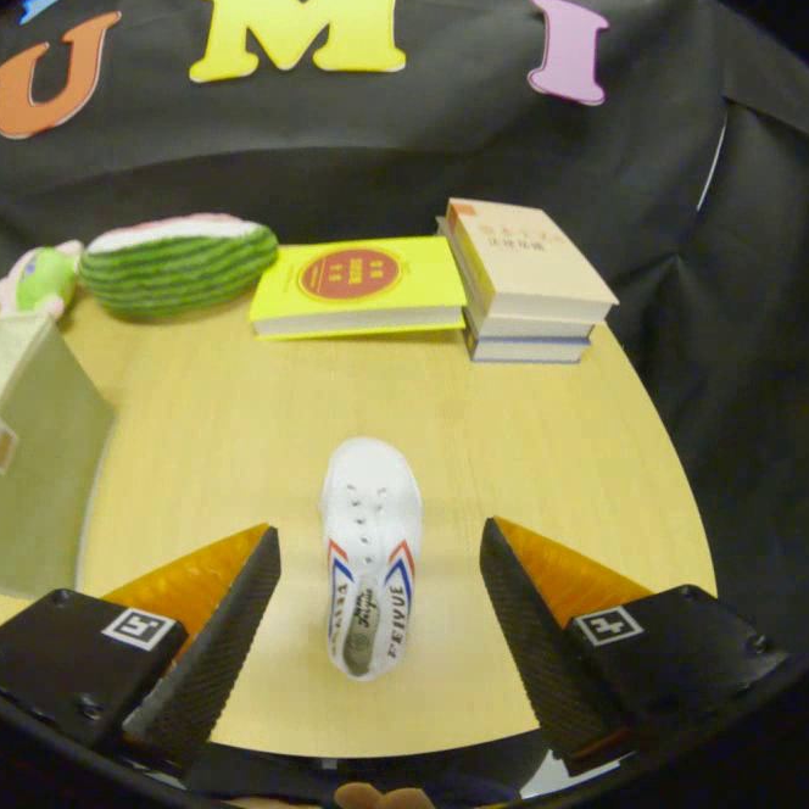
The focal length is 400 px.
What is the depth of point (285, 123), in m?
0.540
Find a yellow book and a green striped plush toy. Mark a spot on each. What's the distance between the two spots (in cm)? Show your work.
Yellow book: at (363, 286), depth ≈ 50.1 cm
Green striped plush toy: at (163, 268), depth ≈ 43.5 cm
Difference across the image ≈ 25.4 cm
Depth difference = 50.1 − 43.5 = 6.6 cm
Total distance = √(difference across the image² + depth difference²) = √(25.4² + 6.6²) = 26.2 cm
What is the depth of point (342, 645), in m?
0.218
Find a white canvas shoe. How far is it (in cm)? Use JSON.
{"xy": [369, 502], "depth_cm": 30.6}
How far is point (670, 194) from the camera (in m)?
0.669
